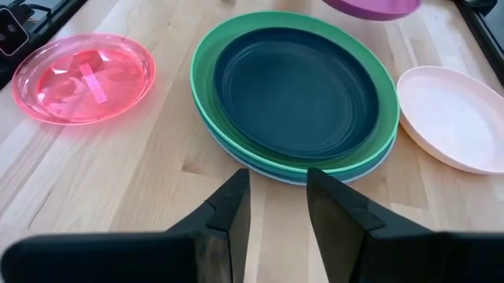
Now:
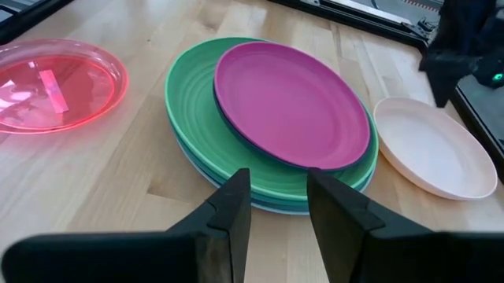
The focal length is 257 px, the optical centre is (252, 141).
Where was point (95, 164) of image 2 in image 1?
[136, 148]
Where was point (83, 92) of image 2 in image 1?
[118, 82]
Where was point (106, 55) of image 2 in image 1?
[133, 44]
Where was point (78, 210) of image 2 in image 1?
[127, 188]
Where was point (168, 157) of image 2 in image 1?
[198, 138]
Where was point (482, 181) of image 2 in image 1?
out of view
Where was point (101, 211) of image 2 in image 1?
[146, 189]
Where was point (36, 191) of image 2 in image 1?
[92, 173]
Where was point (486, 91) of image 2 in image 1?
out of view
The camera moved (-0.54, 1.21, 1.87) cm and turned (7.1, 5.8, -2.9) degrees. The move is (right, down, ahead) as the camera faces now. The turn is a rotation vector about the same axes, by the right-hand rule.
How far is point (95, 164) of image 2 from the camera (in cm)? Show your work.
Same point in image 1: (136, 148)
Lens distortion: small
Without the rotation = (136, 148) rotated by (-7.1, -5.8, 2.9) degrees = (101, 174)
Shift in y = 174 - 164 = 10 px
Pixels from centre = 174 - 141 = 33 px
Depth = (focal length × move down - pixels from centre × move ahead) / shift = (257 × 1.21 - 33 × 1.87) / 10 = (310.97 - 61.71) / 10 = 249.26 / 10 = 24.9 cm
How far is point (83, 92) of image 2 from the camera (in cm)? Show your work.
Same point in image 1: (118, 82)
Lens distortion: small
Without the rotation = (118, 82) rotated by (-7.1, -5.8, 2.9) degrees = (89, 105)
Shift in y = 105 - 92 = 13 px
Pixels from centre = 105 - 141 = -36 px
Depth = (focal length × move down - pixels from centre × move ahead) / shift = (257 × 1.21 - (-36) × 1.87) / 13 = (310.97 - (-67.32)) / 13 = 378.29 / 13 = 29.1 cm
